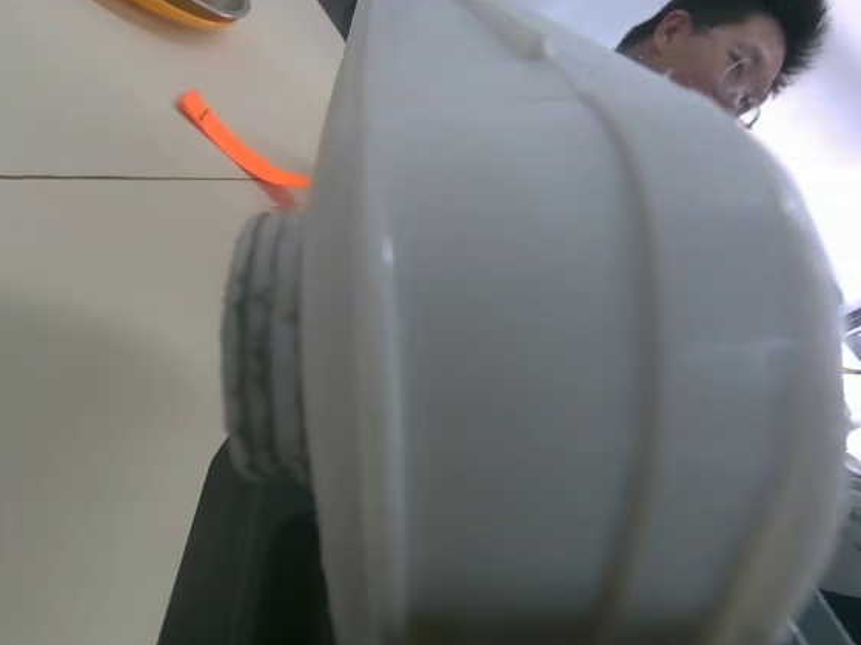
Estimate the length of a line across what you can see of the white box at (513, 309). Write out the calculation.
Actual size ~ 4.6 cm
Endpoints: (302, 309), (837, 309)
Size in the image = 837 - 302 = 535 px
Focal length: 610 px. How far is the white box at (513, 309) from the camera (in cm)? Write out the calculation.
Distance from the camera = focal length * actual size / size in the image = 610 * 4.6 / 535 = 5.2 cm
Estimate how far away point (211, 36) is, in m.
0.453
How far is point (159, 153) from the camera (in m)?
0.345
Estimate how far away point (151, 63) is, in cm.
38.1
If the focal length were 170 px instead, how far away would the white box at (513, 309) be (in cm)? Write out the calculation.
Distance from the camera = focal length * actual size / size in the image = 170 * 4.6 / 535 = 1.5 cm
